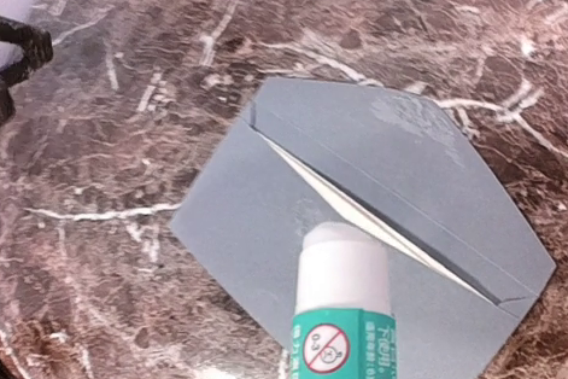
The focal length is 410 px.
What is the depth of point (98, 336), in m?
0.291
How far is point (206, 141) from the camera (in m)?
0.284
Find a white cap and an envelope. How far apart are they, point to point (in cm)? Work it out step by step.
White cap: at (344, 263), depth ≈ 8.7 cm
Envelope: at (315, 152), depth ≈ 25.0 cm
Offset across the image ≈ 5.2 cm
Depth offset = 25.0 − 8.7 = 16.3 cm
Total distance = √(offset across the image² + depth offset²) = √(5.2² + 16.3²) = 17.1 cm
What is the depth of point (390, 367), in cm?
8.0
